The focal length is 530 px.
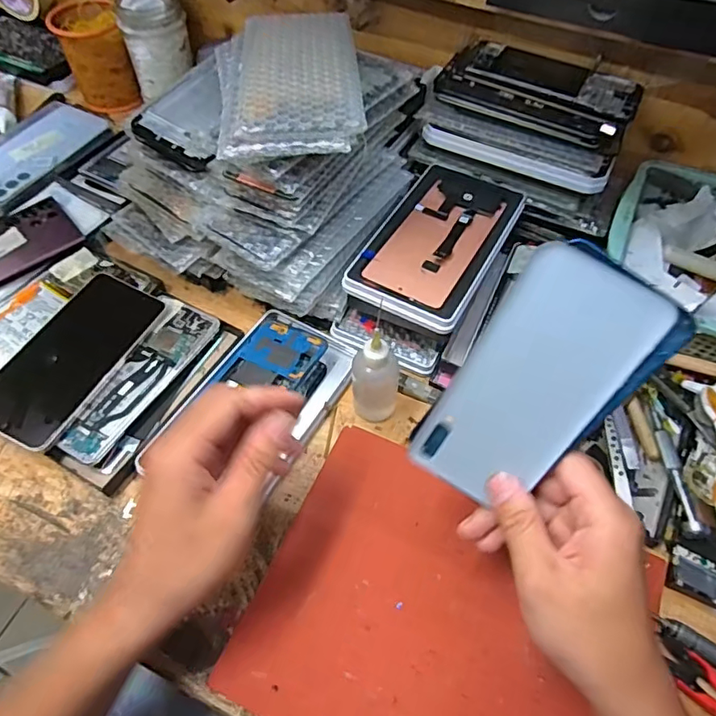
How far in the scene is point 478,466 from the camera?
31.5 cm

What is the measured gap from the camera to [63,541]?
0.384 meters

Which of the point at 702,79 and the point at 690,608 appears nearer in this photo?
the point at 690,608

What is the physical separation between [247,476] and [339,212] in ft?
0.825

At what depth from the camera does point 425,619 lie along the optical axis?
1.168 feet

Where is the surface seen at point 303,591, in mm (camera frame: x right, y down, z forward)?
(-37, 160, 361)

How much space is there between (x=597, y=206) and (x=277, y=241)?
31.7 centimetres

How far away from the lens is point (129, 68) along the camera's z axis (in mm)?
639

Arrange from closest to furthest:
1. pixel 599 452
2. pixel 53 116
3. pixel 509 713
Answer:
pixel 509 713 < pixel 599 452 < pixel 53 116

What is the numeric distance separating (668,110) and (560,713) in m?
0.494

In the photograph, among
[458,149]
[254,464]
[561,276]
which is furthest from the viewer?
[458,149]

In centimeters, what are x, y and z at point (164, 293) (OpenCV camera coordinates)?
(-18.3, -6.1, 49.9)

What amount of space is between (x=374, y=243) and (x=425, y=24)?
0.261 m

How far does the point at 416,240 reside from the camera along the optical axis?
45.7 centimetres

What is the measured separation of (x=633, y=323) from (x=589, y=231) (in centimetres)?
29.0

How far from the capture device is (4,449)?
16.64 inches

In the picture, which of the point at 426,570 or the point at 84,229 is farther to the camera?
the point at 84,229

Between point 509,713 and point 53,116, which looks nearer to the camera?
point 509,713

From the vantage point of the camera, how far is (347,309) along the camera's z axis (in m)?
0.478

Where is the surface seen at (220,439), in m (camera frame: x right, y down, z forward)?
(-0.077, 0.046, 0.294)

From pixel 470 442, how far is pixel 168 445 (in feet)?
0.561

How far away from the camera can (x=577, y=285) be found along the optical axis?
259 mm

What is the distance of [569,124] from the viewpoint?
0.455 m
